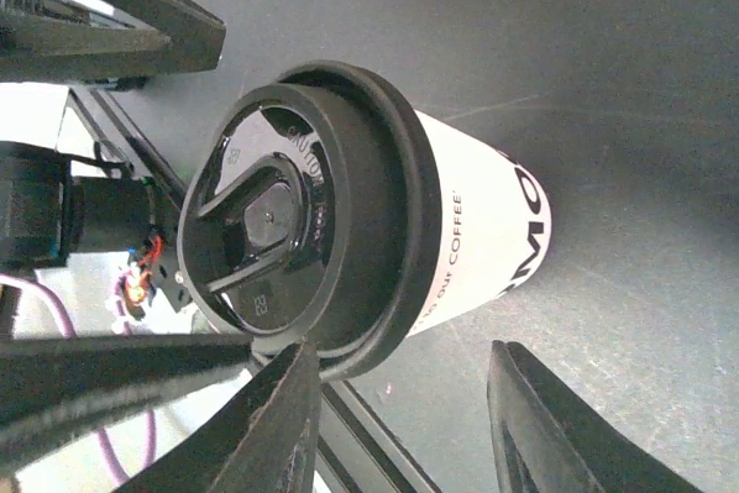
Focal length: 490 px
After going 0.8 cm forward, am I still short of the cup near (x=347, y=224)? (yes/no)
Yes
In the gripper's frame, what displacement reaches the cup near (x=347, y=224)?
1.2 cm to the left / 2.1 cm up / 2.0 cm forward
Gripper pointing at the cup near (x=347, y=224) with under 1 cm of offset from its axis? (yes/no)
No
